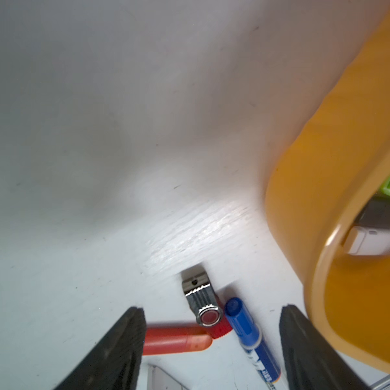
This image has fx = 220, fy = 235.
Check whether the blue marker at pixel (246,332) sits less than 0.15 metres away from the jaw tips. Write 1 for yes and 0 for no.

1

